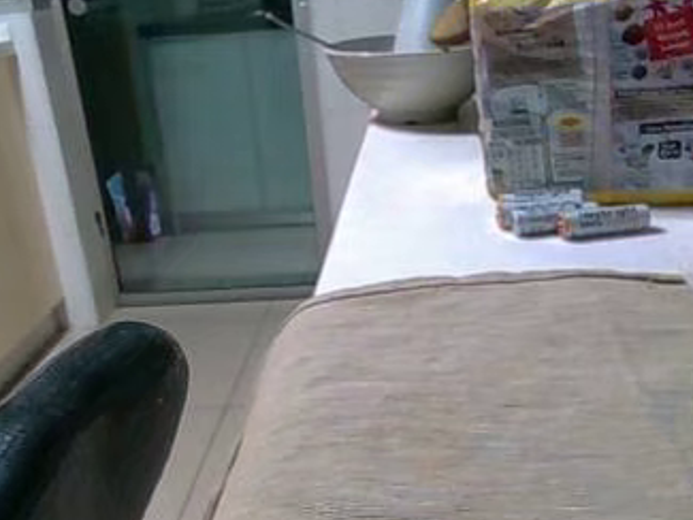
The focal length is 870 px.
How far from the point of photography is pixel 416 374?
0.30m

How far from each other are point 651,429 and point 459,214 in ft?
0.81

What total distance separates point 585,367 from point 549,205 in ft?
0.56

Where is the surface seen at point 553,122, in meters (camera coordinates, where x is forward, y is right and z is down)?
(0.473, 0.114, -0.075)

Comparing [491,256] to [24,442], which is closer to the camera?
[24,442]

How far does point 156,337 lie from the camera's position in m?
0.10

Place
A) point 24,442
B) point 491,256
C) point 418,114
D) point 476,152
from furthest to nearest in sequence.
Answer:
point 418,114, point 476,152, point 491,256, point 24,442

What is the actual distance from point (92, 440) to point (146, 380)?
1.5 centimetres

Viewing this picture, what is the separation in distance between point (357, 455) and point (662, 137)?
28.9 cm

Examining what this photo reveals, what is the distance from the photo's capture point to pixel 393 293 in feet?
1.23

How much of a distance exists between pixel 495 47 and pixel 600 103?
0.06 meters

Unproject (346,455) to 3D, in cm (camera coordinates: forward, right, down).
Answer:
(25.3, 0.0, 5.8)

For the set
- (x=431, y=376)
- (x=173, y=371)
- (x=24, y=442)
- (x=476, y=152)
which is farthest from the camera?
(x=476, y=152)

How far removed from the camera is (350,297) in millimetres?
374

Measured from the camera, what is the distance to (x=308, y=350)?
0.33m

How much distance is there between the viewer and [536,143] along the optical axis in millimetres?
481

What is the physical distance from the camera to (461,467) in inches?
9.53

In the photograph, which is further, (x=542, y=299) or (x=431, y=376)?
(x=542, y=299)

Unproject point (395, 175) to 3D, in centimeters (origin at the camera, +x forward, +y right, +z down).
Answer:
(57.4, 3.3, -5.6)

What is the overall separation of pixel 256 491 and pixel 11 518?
0.607 ft

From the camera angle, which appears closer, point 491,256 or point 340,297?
point 340,297

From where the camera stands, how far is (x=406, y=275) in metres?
0.40

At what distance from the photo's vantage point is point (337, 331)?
13.47 inches
